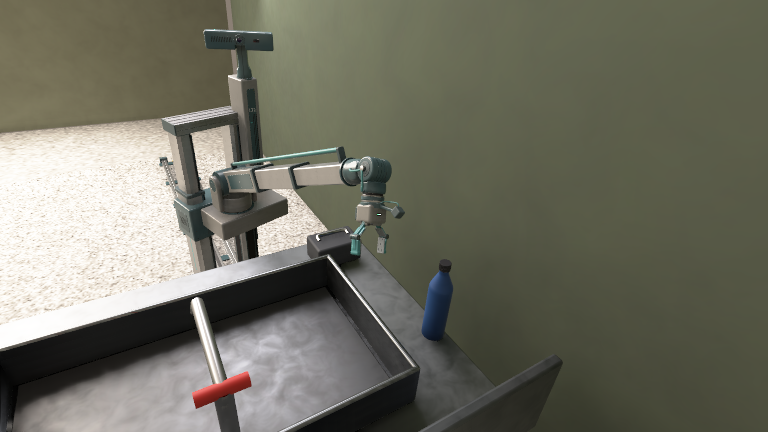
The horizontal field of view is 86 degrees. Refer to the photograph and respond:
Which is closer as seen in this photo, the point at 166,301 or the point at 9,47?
the point at 166,301

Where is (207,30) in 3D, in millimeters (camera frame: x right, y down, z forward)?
(-680, -715, 1585)

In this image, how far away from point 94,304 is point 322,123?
6.408ft

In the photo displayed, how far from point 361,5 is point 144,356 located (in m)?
1.906

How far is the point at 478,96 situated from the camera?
1.603 metres

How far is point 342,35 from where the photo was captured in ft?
7.939

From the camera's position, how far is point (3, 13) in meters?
4.056

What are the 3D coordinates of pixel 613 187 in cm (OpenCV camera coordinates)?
(68.1, -8.5, 122.0)

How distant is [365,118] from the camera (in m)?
2.399

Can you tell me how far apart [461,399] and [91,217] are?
3.299 m

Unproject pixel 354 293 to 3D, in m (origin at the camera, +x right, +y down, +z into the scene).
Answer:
(-0.090, 0.236, 1.254)

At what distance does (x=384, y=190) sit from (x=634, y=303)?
2.744 ft

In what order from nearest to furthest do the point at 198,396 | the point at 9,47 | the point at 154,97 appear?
the point at 198,396 < the point at 9,47 < the point at 154,97

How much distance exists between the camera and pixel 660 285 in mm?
1165

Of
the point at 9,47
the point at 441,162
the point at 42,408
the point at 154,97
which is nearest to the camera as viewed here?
the point at 42,408

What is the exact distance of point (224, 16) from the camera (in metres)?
5.062

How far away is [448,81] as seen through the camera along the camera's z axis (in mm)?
1730

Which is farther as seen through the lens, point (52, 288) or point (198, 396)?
point (52, 288)

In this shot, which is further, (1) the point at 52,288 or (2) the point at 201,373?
(1) the point at 52,288

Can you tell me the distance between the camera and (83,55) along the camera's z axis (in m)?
4.531

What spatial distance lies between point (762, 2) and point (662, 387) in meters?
1.024

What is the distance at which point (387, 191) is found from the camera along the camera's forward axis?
2.363 m

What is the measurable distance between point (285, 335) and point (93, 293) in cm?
196.2
